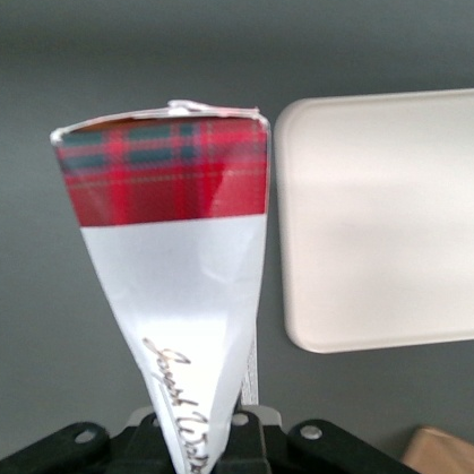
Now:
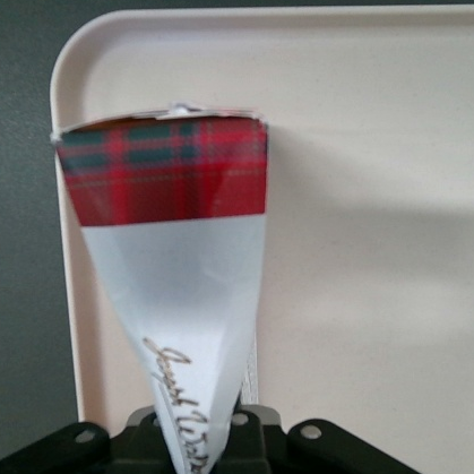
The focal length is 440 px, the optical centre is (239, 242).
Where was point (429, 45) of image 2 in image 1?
[435, 105]
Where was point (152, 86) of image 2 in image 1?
[318, 129]
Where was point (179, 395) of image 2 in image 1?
moved
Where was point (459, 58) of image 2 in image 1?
[449, 110]
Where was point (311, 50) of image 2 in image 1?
[386, 110]
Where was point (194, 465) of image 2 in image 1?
moved
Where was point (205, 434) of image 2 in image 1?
moved
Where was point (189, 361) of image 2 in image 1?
moved
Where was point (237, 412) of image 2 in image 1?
on the gripper
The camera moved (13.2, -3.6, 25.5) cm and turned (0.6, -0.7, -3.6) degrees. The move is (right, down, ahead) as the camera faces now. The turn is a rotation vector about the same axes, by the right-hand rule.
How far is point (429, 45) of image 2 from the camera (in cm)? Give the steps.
Match in image 1: (435, 105)
Lens distortion: small
Without the rotation = (435, 105) rotated by (-0.6, 0.7, 3.6) degrees = (449, 122)
Disparity in y = 122 - 45 = 77 px
Pixels from centre = 122 - 242 = -120 px
Depth = (focal length × move down - pixels from centre × move ahead) / disparity = (440 × (-3.6) - (-120) × 25.5) / 77 = (-1584 - (-3060)) / 77 = 1476 / 77 = 19.2 cm
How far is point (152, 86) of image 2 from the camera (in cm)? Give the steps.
Match in image 1: (318, 129)
Lens distortion: small
Without the rotation = (318, 129) rotated by (-0.6, 0.7, 3.6) degrees = (330, 139)
Disparity in x = 330 - 152 = 178 px
Pixels from centre = 330 - 239 = 91 px
Depth = (focal length × move right - pixels from centre × move ahead) / disparity = (440 × 13.2 - 91 × 25.5) / 178 = (5808 - 2320.5) / 178 = 3487.5 / 178 = 19.6 cm
